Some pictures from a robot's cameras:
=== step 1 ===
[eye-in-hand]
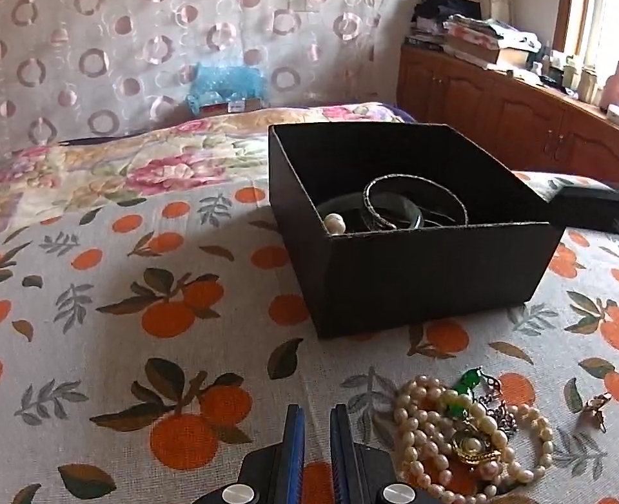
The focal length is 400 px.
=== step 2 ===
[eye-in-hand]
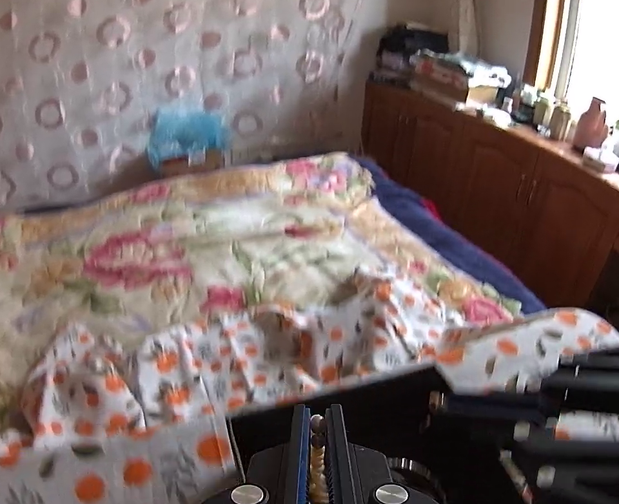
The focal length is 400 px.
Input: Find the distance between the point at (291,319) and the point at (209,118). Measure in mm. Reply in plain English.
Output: It's about 1450 mm.
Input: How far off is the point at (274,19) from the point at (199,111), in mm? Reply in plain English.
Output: Around 587 mm.
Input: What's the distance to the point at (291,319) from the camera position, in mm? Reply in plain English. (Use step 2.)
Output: Roughly 686 mm from the viewpoint.
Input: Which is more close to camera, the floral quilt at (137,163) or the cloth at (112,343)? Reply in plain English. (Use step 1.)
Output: Closer: the cloth
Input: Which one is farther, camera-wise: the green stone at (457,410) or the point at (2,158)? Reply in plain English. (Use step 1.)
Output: That would be the point at (2,158).
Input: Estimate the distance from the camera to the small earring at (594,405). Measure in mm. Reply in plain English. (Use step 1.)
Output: The camera is 139 mm from the small earring at (594,405).
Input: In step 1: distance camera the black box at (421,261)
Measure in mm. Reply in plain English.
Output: The depth is 159 mm.
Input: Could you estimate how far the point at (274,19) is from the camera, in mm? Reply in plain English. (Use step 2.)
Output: Somewhere near 1700 mm.
